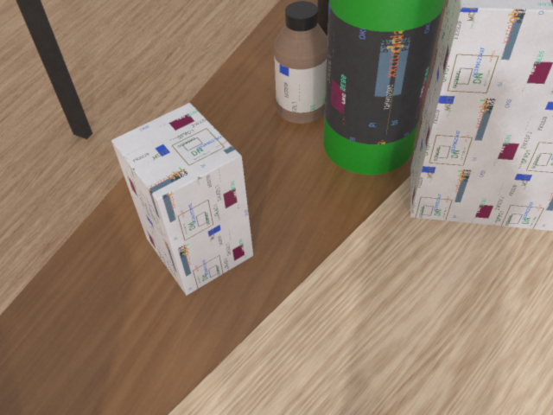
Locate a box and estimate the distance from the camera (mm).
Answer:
(187, 194), 377 mm

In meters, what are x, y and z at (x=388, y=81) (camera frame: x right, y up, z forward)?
(0.089, 0.100, 0.450)

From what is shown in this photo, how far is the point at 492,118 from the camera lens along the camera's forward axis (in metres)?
0.401

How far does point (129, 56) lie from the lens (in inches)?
85.09

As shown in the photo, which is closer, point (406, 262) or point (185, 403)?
point (185, 403)

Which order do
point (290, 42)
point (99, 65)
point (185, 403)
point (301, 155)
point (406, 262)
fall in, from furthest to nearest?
point (99, 65)
point (301, 155)
point (290, 42)
point (406, 262)
point (185, 403)

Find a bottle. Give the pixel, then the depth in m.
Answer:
(301, 65), 0.528 m

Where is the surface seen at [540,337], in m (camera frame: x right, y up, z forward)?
(0.194, -0.096, 0.423)

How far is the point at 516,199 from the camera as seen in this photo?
460mm

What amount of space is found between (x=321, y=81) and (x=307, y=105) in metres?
0.028

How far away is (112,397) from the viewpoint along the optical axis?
1.324 ft

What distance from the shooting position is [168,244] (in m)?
0.406

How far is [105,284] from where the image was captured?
0.466 m

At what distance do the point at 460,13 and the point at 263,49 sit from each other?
1.175 ft

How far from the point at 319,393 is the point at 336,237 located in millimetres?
141

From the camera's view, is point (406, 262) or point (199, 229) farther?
point (406, 262)

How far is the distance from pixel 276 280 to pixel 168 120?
0.518 feet

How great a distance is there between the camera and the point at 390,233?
19.19 inches

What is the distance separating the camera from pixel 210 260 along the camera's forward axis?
0.444 metres
